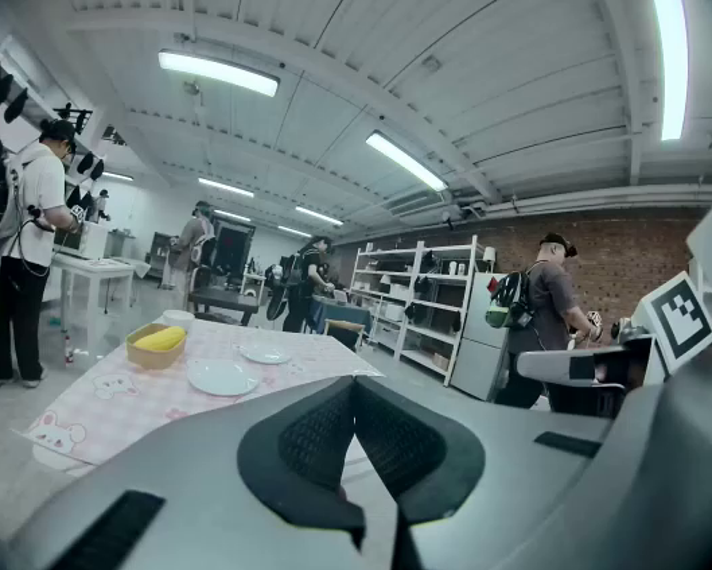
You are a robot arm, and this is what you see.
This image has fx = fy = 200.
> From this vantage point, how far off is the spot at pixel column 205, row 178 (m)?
3.573m from the camera.
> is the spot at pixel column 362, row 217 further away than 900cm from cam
no
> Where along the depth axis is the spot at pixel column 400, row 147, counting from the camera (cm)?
Depth: 201.7cm.
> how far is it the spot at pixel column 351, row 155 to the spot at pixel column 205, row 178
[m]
3.334m
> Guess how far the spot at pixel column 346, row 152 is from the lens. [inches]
The depth is 112.7in.
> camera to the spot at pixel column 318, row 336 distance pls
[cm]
Close to 96.0cm.
